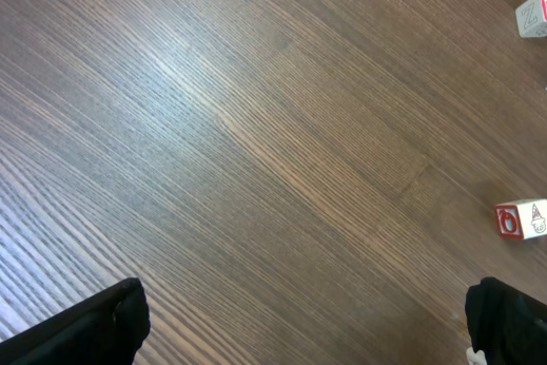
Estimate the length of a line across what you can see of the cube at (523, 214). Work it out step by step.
Real size: about 3.1 cm
Opposite edges: (520, 201), (528, 238)
Apparent size = sqrt((528 - 520)^2 + (238 - 201)^2) = 38 px
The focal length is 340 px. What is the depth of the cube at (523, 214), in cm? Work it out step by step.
Distance from the camera = focal length * real size / apparent size = 340 * 3.1 / 38 = 27.7 cm
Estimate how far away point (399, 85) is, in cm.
31.3
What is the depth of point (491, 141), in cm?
32.1
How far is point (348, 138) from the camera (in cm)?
30.0
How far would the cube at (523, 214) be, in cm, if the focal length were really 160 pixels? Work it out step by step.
Distance from the camera = focal length * real size / apparent size = 160 * 3.1 / 38 = 13.1 cm
